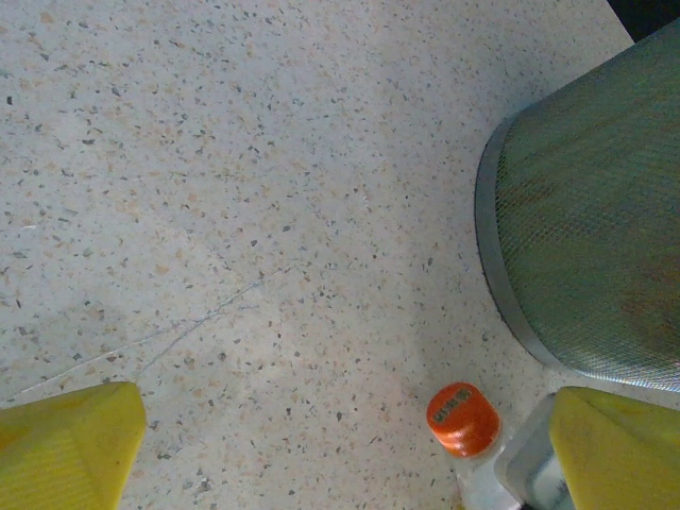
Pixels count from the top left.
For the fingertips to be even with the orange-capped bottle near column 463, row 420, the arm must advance 3 in.
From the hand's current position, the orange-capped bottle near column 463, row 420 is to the right.
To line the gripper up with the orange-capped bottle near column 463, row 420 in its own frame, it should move 2 in to the right and 4 in down.
